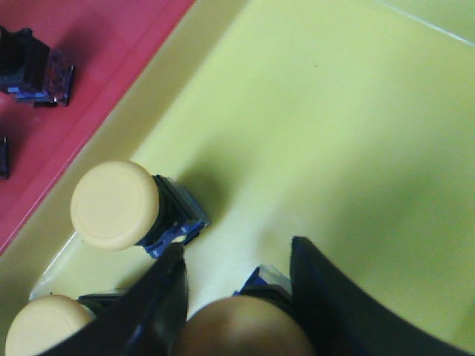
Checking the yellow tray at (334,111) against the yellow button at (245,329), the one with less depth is the yellow button.
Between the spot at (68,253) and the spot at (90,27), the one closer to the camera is the spot at (68,253).
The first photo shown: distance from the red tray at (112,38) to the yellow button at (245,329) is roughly 10 inches
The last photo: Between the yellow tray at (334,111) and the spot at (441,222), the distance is 3 inches.
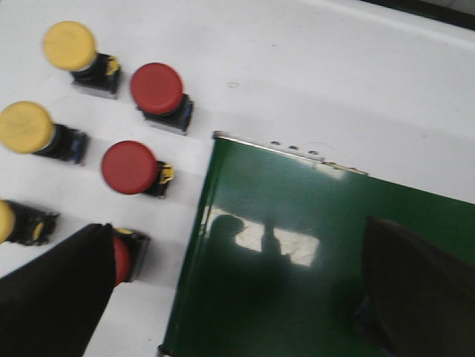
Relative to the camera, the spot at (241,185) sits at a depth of 10 inches.
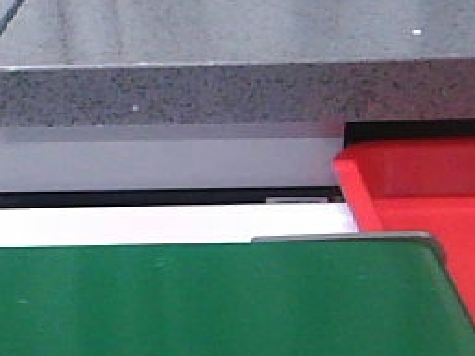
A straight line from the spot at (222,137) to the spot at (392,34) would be 5 inches long.
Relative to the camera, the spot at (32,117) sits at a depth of 21 inches.
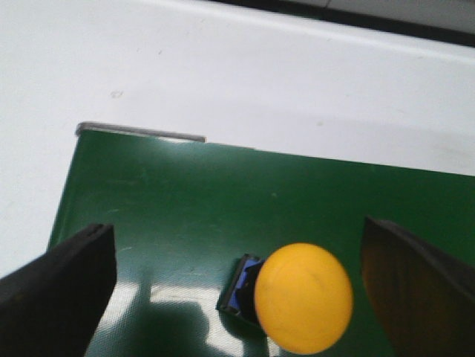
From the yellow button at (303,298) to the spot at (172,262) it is 4 inches.
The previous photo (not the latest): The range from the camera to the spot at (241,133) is 22 inches.
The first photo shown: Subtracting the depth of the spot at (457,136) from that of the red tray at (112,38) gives 3 inches.
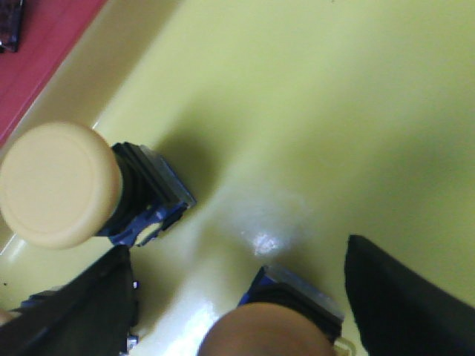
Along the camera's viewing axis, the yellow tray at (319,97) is 7 inches out.
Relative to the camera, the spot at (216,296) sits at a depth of 7 inches.
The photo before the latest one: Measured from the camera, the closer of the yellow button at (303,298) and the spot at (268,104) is the yellow button at (303,298).
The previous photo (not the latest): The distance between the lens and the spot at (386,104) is 14 inches.
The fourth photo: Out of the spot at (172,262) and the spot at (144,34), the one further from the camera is the spot at (144,34).
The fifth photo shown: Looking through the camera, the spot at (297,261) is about 7 inches away.
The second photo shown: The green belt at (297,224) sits 10 inches from the camera.
